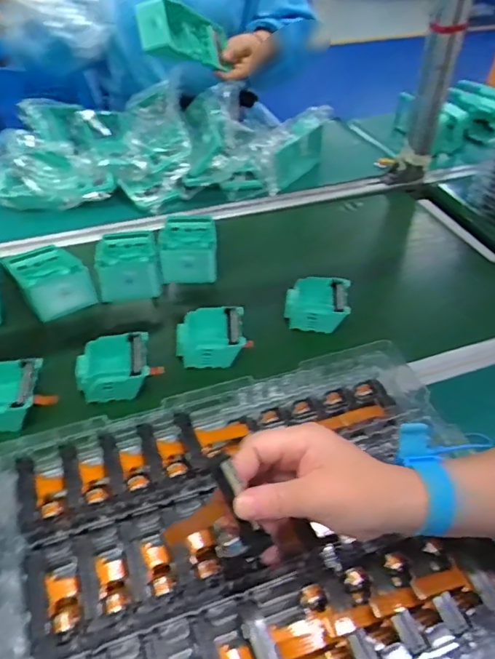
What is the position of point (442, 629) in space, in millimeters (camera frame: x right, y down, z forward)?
(131, 203, 358)

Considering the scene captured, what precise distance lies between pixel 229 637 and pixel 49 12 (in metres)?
0.921

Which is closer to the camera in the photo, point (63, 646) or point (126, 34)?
point (63, 646)

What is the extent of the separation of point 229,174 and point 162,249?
1.005 feet

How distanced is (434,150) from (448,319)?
84.1 cm

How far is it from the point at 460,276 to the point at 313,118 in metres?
0.487

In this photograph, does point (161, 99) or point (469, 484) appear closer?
point (469, 484)

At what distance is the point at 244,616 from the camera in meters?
0.362

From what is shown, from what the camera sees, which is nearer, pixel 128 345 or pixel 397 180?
pixel 128 345

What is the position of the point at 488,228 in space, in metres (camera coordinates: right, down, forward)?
(0.490, -0.205, 1.077)

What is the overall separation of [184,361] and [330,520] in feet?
1.193

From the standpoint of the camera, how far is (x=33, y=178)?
2.958 ft

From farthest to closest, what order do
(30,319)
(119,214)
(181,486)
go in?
(119,214)
(30,319)
(181,486)

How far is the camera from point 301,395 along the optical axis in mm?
519

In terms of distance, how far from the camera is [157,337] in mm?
686

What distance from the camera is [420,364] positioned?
2.094ft

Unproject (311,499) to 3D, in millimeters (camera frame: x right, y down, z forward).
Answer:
(40, 106, 331)

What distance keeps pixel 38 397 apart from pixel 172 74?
0.732 m

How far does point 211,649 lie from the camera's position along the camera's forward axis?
343mm

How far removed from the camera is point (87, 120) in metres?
1.043

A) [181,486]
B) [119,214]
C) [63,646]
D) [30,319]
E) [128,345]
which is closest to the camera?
[63,646]

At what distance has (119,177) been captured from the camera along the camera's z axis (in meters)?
0.984

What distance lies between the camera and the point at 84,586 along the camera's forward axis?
37.0 cm
